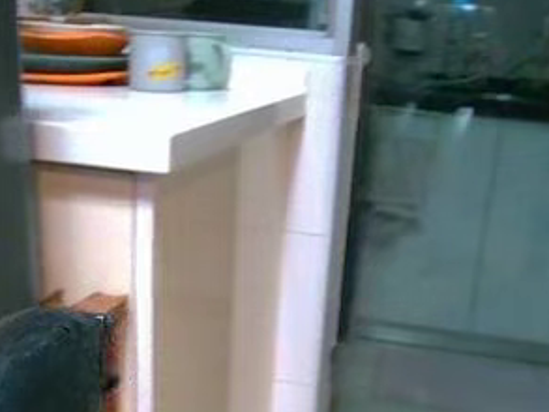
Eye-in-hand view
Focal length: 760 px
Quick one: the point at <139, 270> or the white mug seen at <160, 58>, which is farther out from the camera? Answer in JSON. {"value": "white mug seen at <160, 58>"}
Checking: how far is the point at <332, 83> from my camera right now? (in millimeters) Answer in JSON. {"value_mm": 1114}
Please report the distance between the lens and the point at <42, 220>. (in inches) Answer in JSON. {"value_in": 28.8}
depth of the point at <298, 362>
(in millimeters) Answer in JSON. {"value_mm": 1194}
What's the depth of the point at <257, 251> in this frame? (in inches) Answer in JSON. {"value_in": 40.9}
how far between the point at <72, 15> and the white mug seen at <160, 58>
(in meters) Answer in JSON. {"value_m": 0.286}
